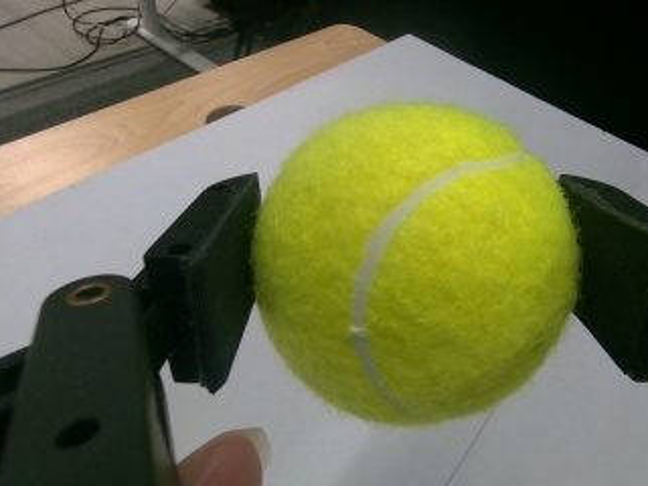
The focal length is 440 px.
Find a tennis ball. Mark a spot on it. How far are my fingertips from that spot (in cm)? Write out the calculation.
Where the fingertips would meet: pixel (397, 223), depth ≈ 10.8 cm
Tennis ball: pixel (416, 258), depth ≈ 7.5 cm
Forward = object depth - fingertip depth = 7.5 - 10.8 = -3.3 cm
Right of the fingertips ≈ 0.2 cm
Down from the fingertips ≈ 0.7 cm
Straight-line distance = √(forward² + right² + down²) = √((-3.3)² + 0.2² + 0.7²) = 3.4 cm
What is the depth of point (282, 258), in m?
0.086
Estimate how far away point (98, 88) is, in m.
1.513
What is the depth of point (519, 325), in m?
0.081
